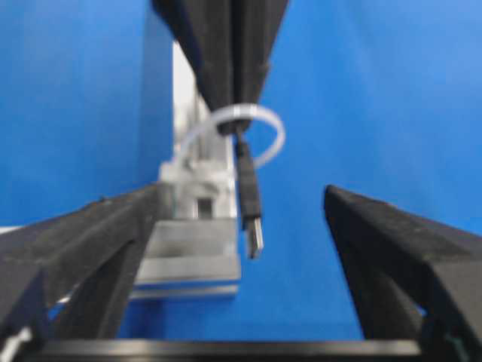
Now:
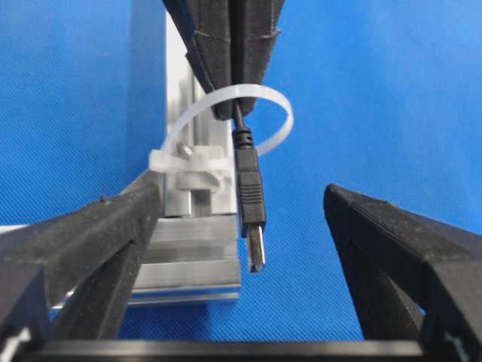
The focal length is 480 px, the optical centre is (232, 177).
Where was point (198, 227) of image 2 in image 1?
[200, 228]
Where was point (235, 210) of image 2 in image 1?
[234, 214]
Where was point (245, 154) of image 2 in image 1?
[244, 160]
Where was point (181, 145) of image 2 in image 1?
[187, 161]
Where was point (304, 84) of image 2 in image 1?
[294, 114]
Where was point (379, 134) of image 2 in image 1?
[360, 157]
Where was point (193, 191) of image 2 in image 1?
[198, 199]
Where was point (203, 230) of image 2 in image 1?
[206, 232]
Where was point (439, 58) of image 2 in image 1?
[413, 93]
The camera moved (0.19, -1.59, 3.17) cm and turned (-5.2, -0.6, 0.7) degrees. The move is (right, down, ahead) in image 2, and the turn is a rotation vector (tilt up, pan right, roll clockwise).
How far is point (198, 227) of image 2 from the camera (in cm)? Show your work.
In image 1: (200, 228)
Lens distortion: small
With the camera's turn undone = (200, 228) rotated by (5.2, 0.6, -0.7) degrees = (206, 185)
Disparity in y = 185 − 227 = -42 px
Pixels from centre = 185 − 177 = 8 px
Depth = (focal length × move down − pixels from centre × move ahead) / disparity = (480 × (-1.59) − 8 × 3.17) / (-42) = (-763.2 − 25.36) / (-42) = -788.56 / (-42) = 18.8 cm
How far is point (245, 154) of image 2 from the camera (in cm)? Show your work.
In image 1: (244, 160)
Lens distortion: small
With the camera's turn undone = (244, 160) rotated by (5.2, 0.6, -0.7) degrees = (249, 116)
Disparity in y = 116 − 154 = -38 px
Pixels from centre = 116 − 177 = -61 px
Depth = (focal length × move down − pixels from centre × move ahead) / disparity = (480 × (-1.59) − (-61) × 3.17) / (-38) = (-763.2 − (-193.37)) / (-38) = -569.83 / (-38) = 15.0 cm
